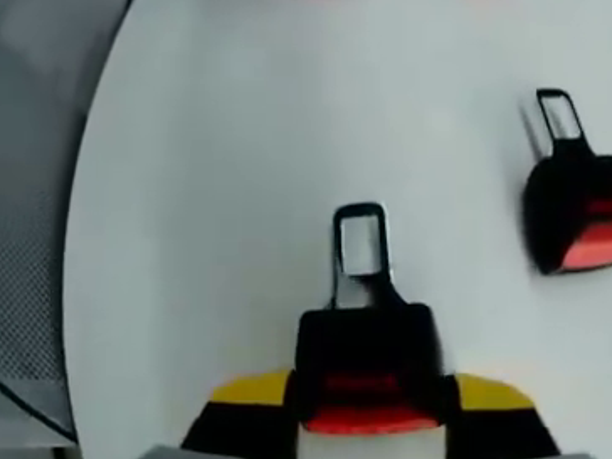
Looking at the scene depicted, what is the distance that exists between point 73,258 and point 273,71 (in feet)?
0.550

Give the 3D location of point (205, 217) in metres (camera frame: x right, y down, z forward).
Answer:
(-0.049, -0.006, 0.170)

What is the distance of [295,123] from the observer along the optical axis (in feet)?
0.568

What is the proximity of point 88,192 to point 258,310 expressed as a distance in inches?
5.72

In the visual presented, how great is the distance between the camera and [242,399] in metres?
0.090

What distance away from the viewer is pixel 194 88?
0.661ft

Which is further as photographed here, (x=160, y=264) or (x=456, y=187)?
(x=160, y=264)

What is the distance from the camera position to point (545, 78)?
14.7 centimetres

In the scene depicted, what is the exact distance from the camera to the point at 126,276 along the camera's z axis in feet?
0.568

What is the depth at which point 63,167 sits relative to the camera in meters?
0.230

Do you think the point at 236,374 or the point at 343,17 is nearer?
the point at 236,374

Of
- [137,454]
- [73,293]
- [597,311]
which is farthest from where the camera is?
[73,293]

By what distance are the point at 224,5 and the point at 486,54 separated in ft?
0.625

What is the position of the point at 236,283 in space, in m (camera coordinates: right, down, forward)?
(-0.032, 0.024, 0.156)

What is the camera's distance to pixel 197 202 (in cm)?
17.4

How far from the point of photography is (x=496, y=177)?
14.0cm

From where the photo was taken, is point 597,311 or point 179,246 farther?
point 179,246

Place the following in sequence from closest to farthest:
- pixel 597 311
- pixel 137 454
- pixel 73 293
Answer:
1. pixel 597 311
2. pixel 137 454
3. pixel 73 293

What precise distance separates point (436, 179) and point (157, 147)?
6.14 inches

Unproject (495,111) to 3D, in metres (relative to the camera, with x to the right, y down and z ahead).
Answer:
(0.091, -0.058, 0.149)

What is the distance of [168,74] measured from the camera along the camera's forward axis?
0.700ft

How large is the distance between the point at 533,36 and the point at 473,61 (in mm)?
52

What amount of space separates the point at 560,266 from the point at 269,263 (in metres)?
0.119
